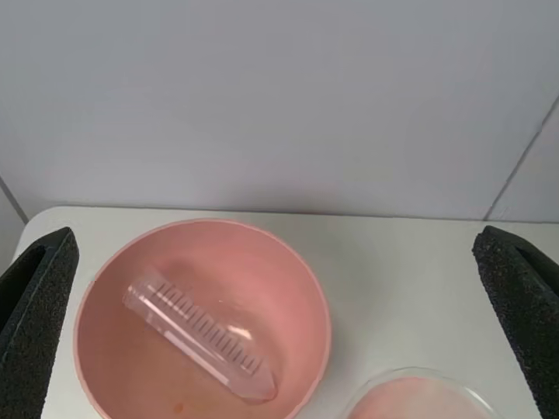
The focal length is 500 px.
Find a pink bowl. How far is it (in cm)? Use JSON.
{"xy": [172, 410], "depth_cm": 32.7}
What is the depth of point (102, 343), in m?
0.312
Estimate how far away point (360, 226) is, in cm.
41.3
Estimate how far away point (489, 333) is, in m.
0.363
